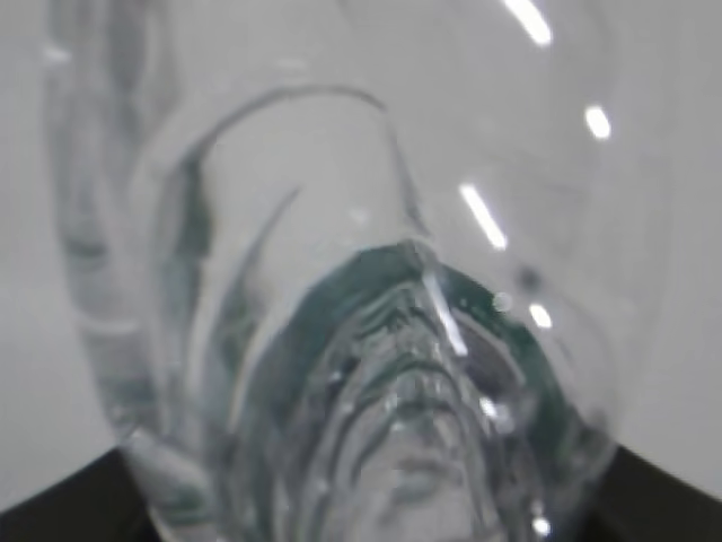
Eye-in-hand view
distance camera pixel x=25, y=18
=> Estimated at 26.5 cm.
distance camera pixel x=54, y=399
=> Estimated at 26.3 cm.
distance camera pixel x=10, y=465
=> Estimated at 24.1 cm.
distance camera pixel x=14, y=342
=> Estimated at 24.7 cm.
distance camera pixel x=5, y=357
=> Estimated at 24.3 cm.
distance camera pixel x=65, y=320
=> Estimated at 27.3 cm.
